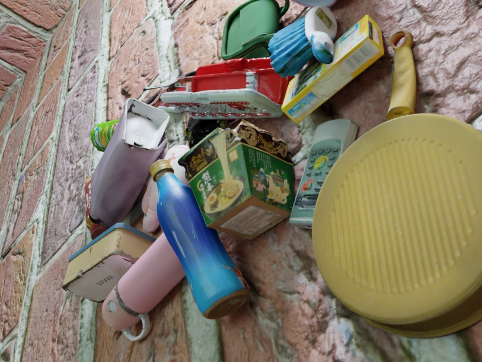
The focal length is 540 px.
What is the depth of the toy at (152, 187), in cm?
90.3
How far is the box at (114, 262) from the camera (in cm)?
88.7
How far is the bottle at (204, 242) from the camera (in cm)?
68.7
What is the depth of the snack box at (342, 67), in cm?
68.4
